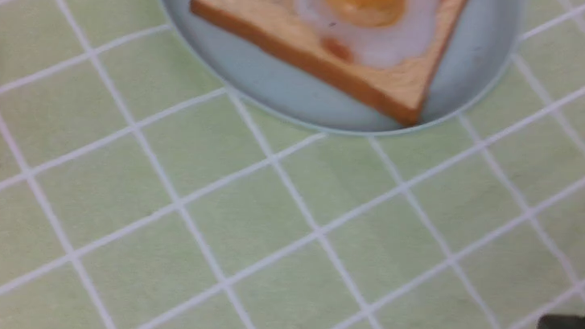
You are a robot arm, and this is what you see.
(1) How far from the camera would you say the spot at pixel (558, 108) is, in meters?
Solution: I'd estimate 0.410 m.
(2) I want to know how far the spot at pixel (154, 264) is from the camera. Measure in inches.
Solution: Somewhere near 12.3 in.
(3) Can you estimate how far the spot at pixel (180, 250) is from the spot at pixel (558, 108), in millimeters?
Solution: 229 mm or so.
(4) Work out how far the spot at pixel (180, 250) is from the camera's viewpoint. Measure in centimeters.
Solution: It's roughly 31.8 cm from the lens.
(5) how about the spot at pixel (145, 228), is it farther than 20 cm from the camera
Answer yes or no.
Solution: yes
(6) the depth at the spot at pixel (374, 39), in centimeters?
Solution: Close to 35.1 cm.
